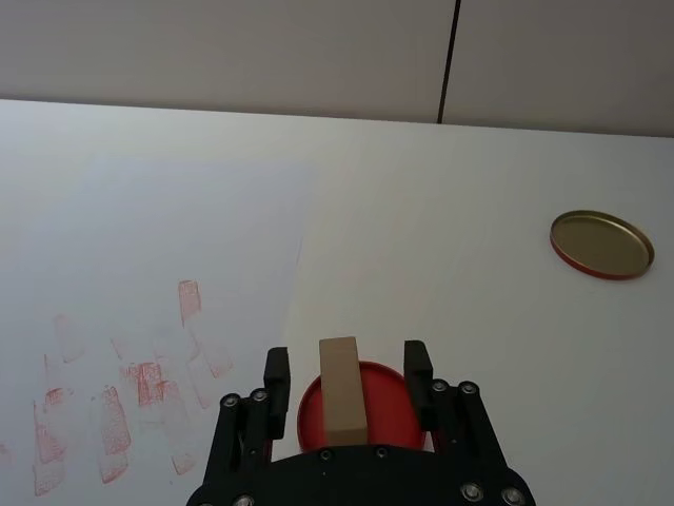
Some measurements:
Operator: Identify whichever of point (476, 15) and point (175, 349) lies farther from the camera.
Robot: point (476, 15)
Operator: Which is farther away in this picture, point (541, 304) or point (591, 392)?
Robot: point (541, 304)
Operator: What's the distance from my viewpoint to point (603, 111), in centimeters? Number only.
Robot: 41.7
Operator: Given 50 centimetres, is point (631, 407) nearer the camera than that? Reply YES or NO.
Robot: YES.
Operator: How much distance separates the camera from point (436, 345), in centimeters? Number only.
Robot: 29.3
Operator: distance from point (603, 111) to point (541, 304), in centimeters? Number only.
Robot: 24.2
